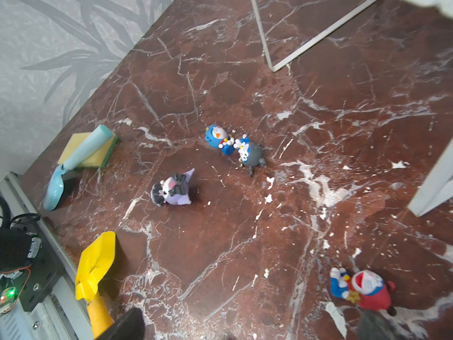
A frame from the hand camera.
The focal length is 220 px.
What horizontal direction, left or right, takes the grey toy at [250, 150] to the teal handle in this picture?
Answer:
Left.
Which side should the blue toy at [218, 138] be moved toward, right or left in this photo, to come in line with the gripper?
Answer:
Right.
